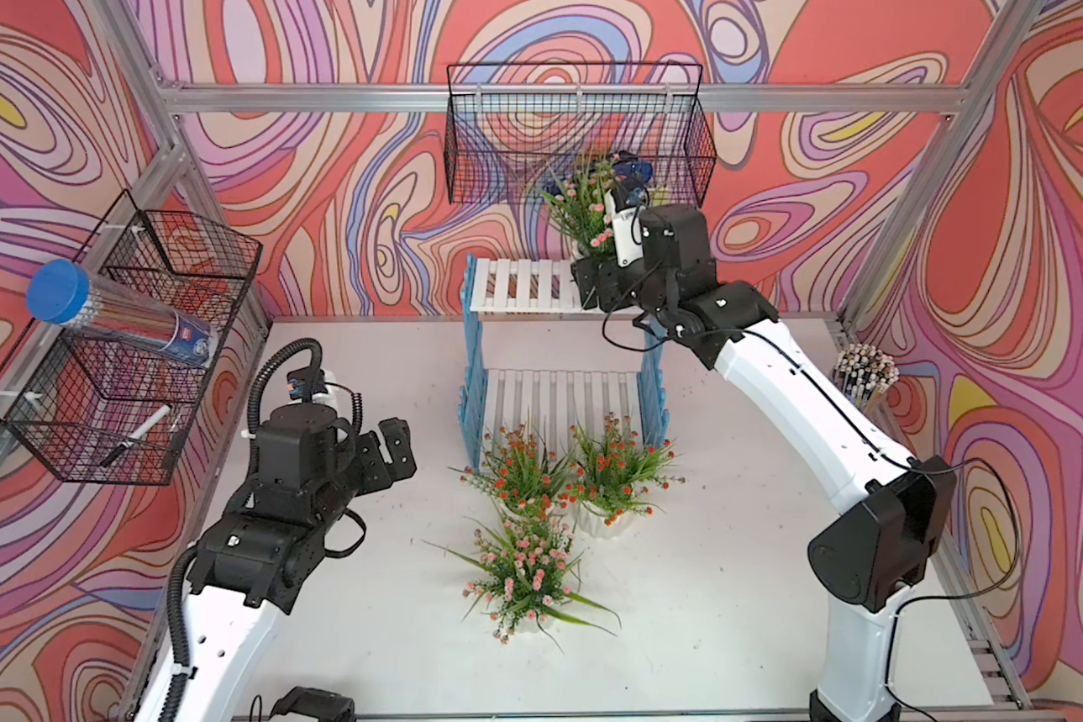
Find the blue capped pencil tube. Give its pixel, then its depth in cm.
(107, 310), 66.3 cm
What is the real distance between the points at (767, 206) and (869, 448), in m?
0.688
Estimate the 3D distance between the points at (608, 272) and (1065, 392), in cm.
59.5
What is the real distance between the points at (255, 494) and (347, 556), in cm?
10.7
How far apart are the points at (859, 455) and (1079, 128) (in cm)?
59.5
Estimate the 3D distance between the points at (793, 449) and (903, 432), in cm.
69.8
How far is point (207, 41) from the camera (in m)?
0.860
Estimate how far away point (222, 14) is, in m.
0.837
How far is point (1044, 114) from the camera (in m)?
0.801
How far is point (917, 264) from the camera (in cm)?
106.0
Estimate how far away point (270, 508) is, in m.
0.527
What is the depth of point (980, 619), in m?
0.902
